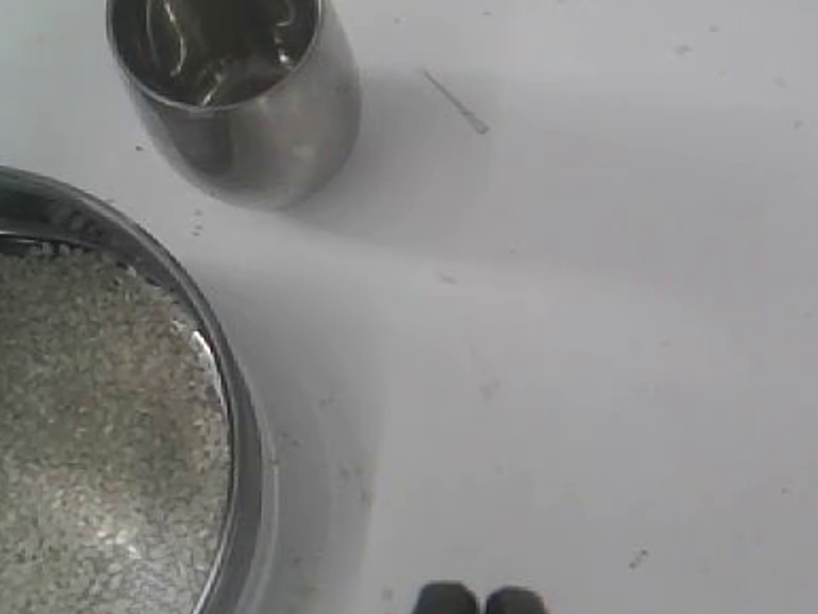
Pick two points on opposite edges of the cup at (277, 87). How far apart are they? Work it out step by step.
Physical size ≈ 8.5 cm
Endpoints: (128, 87), (360, 87)
Size in the image = 360 - 128 = 232 px
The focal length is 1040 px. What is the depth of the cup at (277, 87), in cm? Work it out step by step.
Distance from the camera = focal length * physical size / size in the image = 1040 * 8.5 / 232 = 38.1 cm
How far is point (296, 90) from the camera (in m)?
0.35
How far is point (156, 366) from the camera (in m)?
0.40
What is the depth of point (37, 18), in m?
0.45
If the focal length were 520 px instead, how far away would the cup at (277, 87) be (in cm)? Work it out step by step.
Distance from the camera = focal length * physical size / size in the image = 520 * 8.5 / 232 = 19.1 cm
